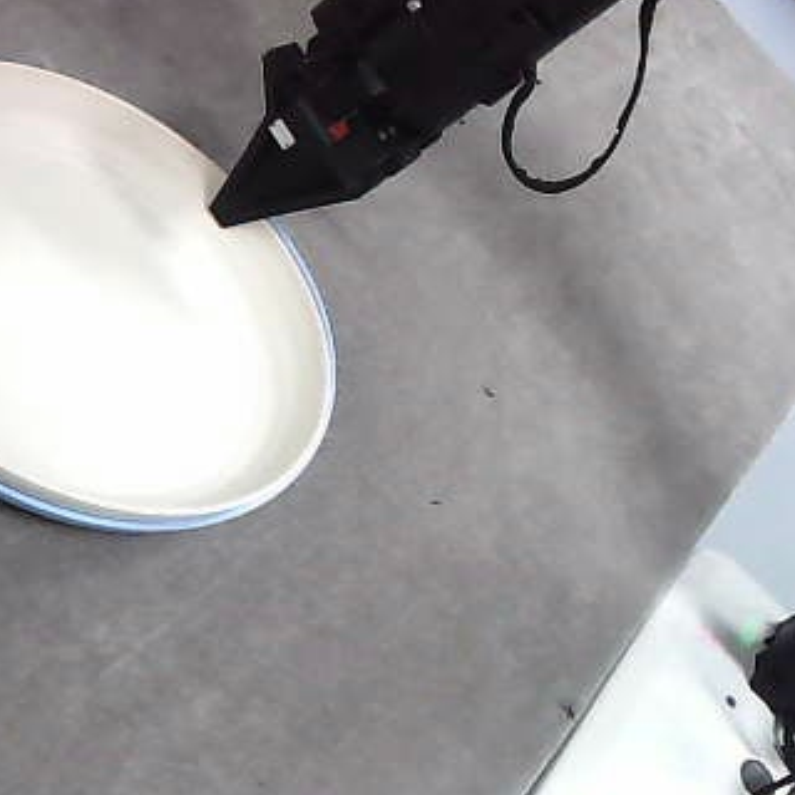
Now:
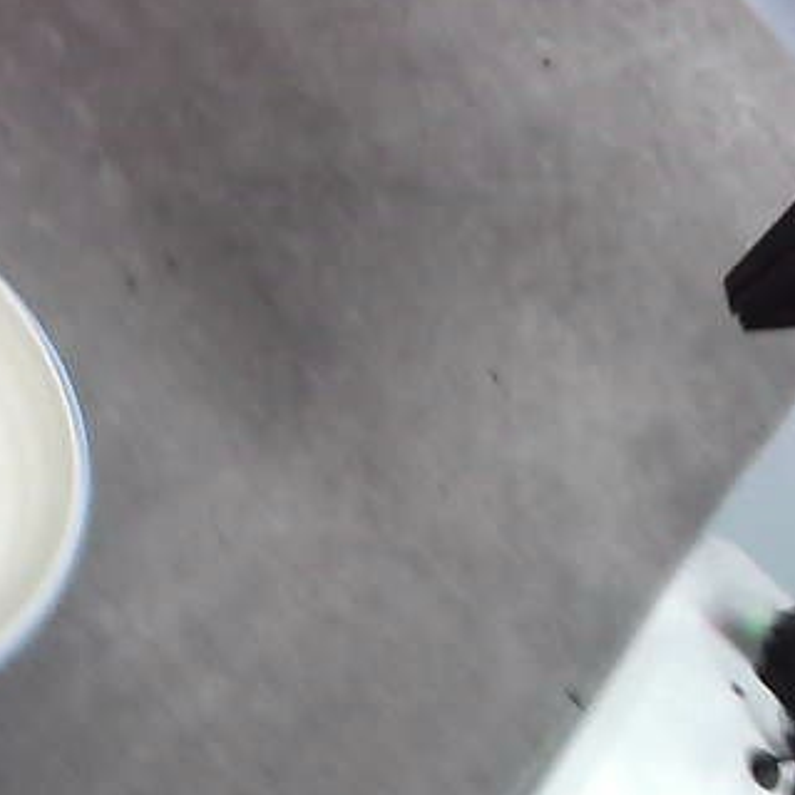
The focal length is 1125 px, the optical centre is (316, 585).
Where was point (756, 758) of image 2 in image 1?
[749, 770]
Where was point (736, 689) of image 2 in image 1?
[728, 699]
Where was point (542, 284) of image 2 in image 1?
[535, 300]
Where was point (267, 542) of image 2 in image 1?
[261, 558]
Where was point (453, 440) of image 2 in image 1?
[446, 456]
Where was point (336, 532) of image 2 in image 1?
[331, 548]
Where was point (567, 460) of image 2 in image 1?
[560, 475]
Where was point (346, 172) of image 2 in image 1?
hidden
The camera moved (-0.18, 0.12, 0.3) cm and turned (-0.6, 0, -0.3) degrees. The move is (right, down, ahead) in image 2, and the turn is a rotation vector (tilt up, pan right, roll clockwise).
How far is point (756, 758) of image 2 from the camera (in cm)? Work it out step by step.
Same point in image 1: (749, 770)
Lens distortion: small
With the camera's turn undone = (749, 770) rotated by (0.6, 0, 0.3) degrees = (747, 760)
Disparity in x = 747 - 756 = -9 px, too small to triangulate
Depth ~ 51.5 cm
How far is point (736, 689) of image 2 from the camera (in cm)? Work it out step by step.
Same point in image 1: (728, 699)
Lens distortion: small
With the camera's turn undone = (728, 699) rotated by (0.6, 0, 0.3) degrees = (727, 689)
Disparity in x = 727 - 736 = -9 px, too small to triangulate
Depth ~ 53.0 cm
